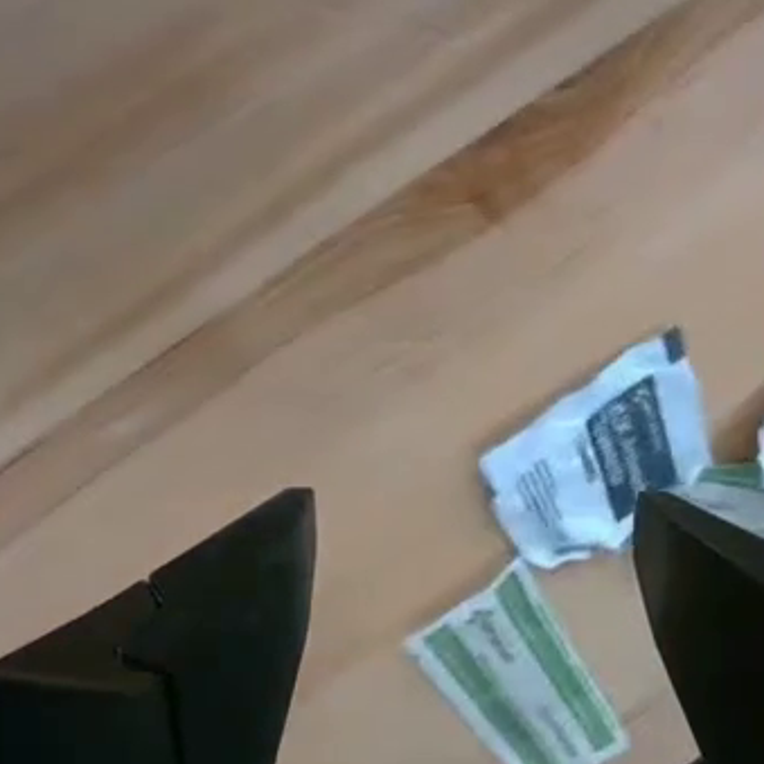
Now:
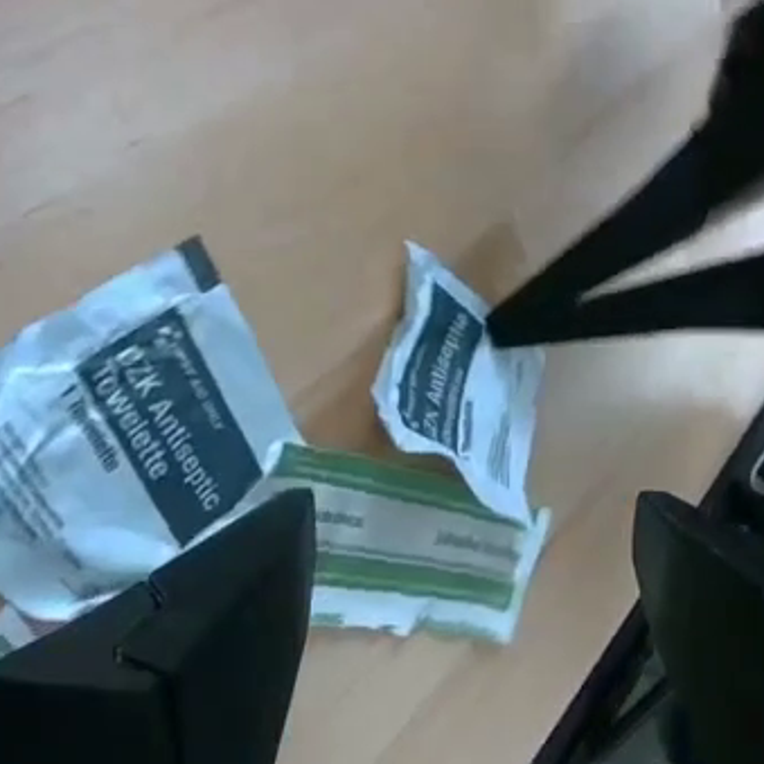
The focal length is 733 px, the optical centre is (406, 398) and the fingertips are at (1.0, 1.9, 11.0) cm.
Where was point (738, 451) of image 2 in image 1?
out of view
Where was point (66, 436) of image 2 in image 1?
[572, 463]
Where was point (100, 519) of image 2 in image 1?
[580, 511]
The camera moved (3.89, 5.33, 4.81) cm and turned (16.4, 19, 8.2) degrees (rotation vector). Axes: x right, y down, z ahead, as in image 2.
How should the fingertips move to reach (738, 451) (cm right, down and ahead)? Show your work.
Same point in image 1: out of view, so can't triangulate
Depth by eye ≈ 26.7 cm
Right of the camera = (x - centre x) * depth / focal length = (738 - 406) * 26.7 / 733 = 12.1 cm
Down from the camera = (y - centre y) * depth / focal length = (451 - 398) * 26.7 / 733 = 1.9 cm
From the fingertips = (right, down, depth) - fingertips = (12.1, 1.9, 26.7) - (1.0, 1.9, 11.0) = (11.1, 0.0, 15.7) cm
Between the fingers? no
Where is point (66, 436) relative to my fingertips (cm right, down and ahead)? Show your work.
Same point in image 1: (572, 463)
Lens distortion: small
Without the rotation = (572, 463) rotated by (-16.4, -19, -8.2) degrees = (351, 675)
Parallax in x = 351 - 66 = 285 px
Pixels from centre = 351 - 406 = -55 px
Depth = (focal length * move right - pixels from centre * move ahead) / parallax = (733 * 3.89 - (-55) * 4.81) / 285 = (2851.37 - (-264.55)) / 285 = 3115.92 / 285 = 10.9 cm
Right of the camera = (x - centre x) * depth / focal length = (66 - 406) * 10.9 / 733 = -5.1 cm
Down from the camera = (y - centre y) * depth / focal length = (436 - 398) * 10.9 / 733 = 0.6 cm
From the fingertips = (right, down, depth) - fingertips = (-5.1, 0.6, 10.9) - (1.0, 1.9, 11.0) = (-6.1, -1.3, -0.1) cm
Between the fingers? no
